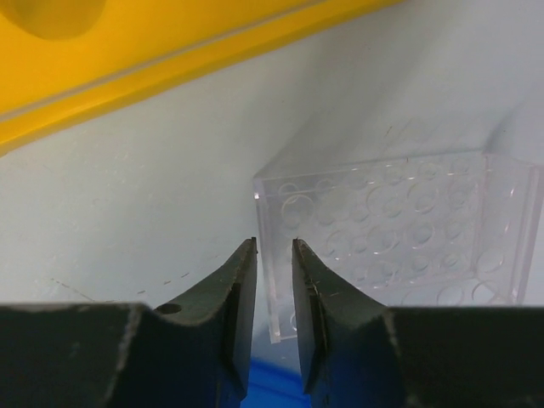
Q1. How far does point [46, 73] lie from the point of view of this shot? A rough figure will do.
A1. 13 cm

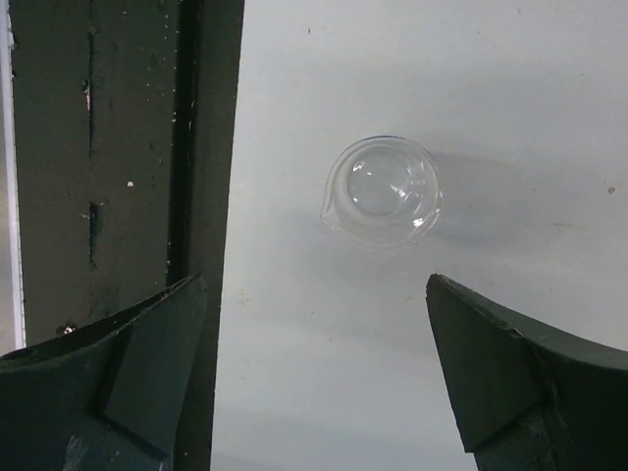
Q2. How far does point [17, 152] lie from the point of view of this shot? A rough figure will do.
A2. 28 cm

